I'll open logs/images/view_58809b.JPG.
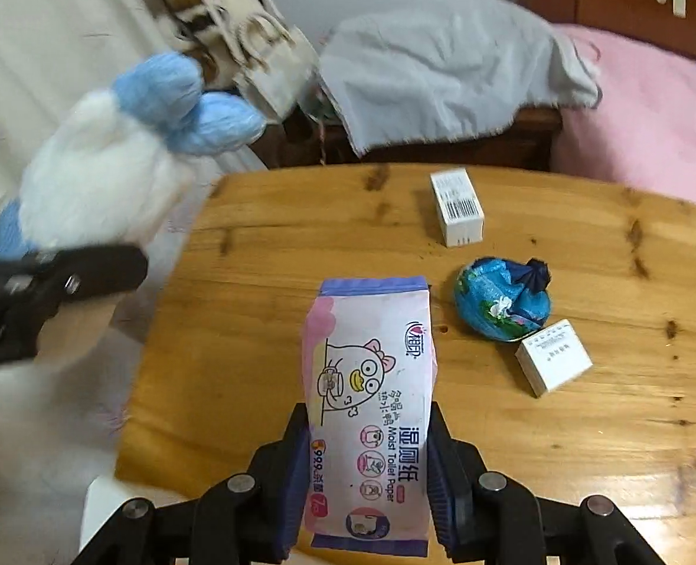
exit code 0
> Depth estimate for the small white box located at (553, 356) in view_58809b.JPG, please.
21.5 cm
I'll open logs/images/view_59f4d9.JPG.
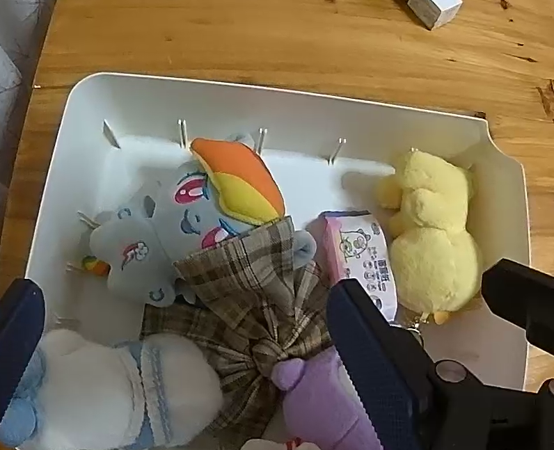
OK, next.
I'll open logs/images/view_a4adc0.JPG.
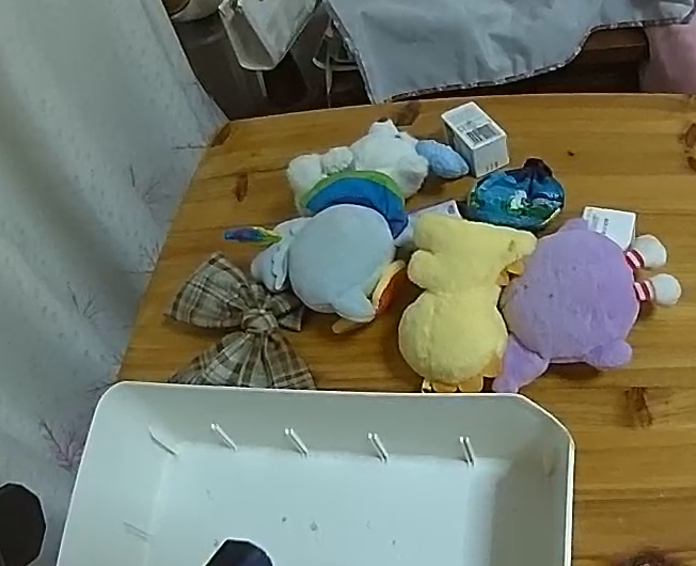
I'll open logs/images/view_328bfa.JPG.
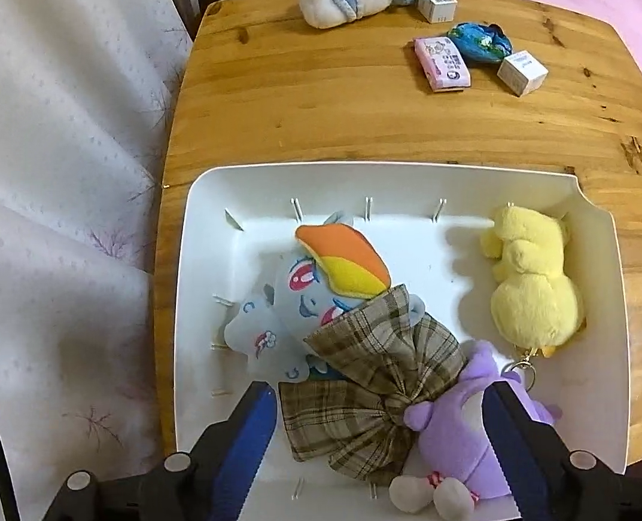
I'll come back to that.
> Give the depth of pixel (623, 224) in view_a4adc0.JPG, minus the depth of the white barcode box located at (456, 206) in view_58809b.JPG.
14.1 cm
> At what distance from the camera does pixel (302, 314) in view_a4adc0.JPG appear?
50.9 cm
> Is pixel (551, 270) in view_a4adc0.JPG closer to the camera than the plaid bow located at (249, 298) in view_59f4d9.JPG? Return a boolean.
false
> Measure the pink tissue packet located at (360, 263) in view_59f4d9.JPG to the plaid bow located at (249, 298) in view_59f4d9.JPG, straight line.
8.1 cm
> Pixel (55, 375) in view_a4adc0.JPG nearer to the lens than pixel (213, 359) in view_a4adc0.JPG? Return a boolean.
false
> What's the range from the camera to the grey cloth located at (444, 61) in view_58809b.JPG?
58.4 cm
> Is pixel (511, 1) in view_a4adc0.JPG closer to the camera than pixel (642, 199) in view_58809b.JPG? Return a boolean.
false
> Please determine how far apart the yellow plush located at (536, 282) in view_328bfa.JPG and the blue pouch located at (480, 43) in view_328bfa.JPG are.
26.3 cm
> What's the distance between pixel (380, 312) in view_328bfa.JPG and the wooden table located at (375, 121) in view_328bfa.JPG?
19.6 cm
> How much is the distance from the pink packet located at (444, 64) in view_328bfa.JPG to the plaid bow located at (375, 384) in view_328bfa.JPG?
31.0 cm
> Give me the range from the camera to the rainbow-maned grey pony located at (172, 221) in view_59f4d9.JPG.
24.5 cm
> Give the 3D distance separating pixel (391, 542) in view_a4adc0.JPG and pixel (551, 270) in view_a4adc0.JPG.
19.7 cm
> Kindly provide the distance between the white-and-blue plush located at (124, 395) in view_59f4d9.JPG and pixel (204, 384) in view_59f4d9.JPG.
4.7 cm
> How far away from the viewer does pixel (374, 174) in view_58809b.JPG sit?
37.9 cm
